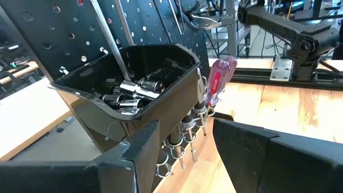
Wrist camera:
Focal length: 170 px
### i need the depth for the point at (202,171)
36.5 centimeters

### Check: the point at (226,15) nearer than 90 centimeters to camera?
No

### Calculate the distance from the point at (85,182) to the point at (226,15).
214.2 centimeters

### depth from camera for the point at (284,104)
46.6 centimeters

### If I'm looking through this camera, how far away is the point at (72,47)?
18.2 centimeters

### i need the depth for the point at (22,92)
119.4 centimeters

